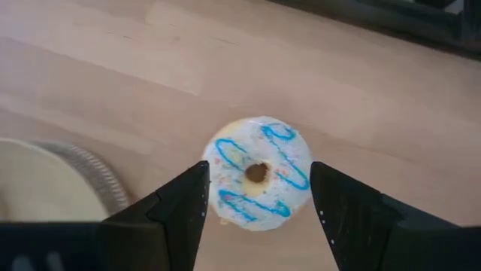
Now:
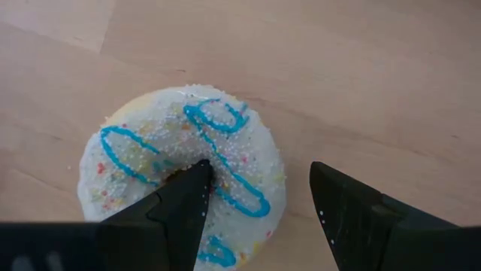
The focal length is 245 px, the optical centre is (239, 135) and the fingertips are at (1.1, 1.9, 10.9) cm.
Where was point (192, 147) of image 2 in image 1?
[265, 149]
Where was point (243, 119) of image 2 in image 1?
[293, 133]
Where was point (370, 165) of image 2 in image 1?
[364, 163]
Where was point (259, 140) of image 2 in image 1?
[303, 145]
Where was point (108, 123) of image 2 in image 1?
[219, 136]
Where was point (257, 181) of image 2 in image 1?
[304, 170]
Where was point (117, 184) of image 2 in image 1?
[225, 170]
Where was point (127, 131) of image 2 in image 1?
[230, 140]
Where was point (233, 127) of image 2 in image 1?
[288, 137]
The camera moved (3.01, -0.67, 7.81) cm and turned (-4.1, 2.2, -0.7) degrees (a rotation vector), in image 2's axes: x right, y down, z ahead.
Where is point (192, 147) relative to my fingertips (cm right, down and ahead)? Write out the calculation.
Match in image 1: (265, 149)
Lens distortion: small
With the camera's turn undone = (265, 149) rotated by (4.1, -2.2, 0.7) degrees = (255, 132)
Shift in x = 255 − 192 = 63 px
Pixels from centre = 255 − 239 = 16 px
Depth = (focal length × move right − pixels from centre × move ahead) ÷ shift = (245 × 3.01 − 16 × 7.81) ÷ 63 = (737.45 − 124.96) ÷ 63 = 612.49 ÷ 63 = 9.7 cm
Right of the camera = (x − centre x) × depth ÷ focal length = (192 − 239) × 9.7 ÷ 245 = -1.9 cm
Down from the camera = (y − centre y) × depth ÷ focal length = (147 − 135) × 9.7 ÷ 245 = 0.5 cm
Offset = (right, down, depth) − fingertips = (-1.9, 0.5, 9.7) − (1.1, 1.9, 10.9) = (-3.0, -1.4, -1.2) cm
If I closed now, would that point be between the fingertips? maybe
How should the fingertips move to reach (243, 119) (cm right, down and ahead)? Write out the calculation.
Match in image 1: (293, 133)
Lens distortion: small
With the camera's turn undone = (293, 133) rotated by (4.1, -2.2, 0.7) degrees = (283, 116)
Shift in x = 283 − 243 = 40 px
Pixels from centre = 283 − 239 = 44 px
Depth = (focal length × move right − pixels from centre × move ahead) ÷ shift = (245 × 3.01 − 44 × 7.81) ÷ 40 = (737.45 − 343.64) ÷ 40 = 393.81 ÷ 40 = 9.8 cm
Right of the camera = (x − centre x) × depth ÷ focal length = (243 − 239) × 9.8 ÷ 245 = 0.2 cm
Down from the camera = (y − centre y) × depth ÷ focal length = (119 − 135) × 9.8 ÷ 245 = -0.6 cm
Offset = (right, down, depth) − fingertips = (0.2, -0.6, 9.8) − (1.1, 1.9, 10.9) = (-0.9, -2.5, -1.1) cm
If I closed now, would that point be between the fingertips? no
